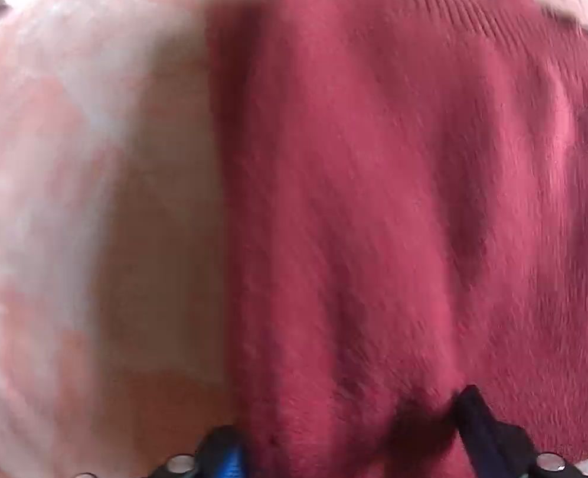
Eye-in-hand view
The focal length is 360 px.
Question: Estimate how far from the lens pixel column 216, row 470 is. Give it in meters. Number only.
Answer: 0.074

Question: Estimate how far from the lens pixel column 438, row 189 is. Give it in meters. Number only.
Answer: 0.122

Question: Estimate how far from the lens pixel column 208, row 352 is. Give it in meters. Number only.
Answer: 0.124

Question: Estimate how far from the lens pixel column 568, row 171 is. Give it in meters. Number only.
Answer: 0.129

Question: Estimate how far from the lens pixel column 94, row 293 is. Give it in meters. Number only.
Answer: 0.128

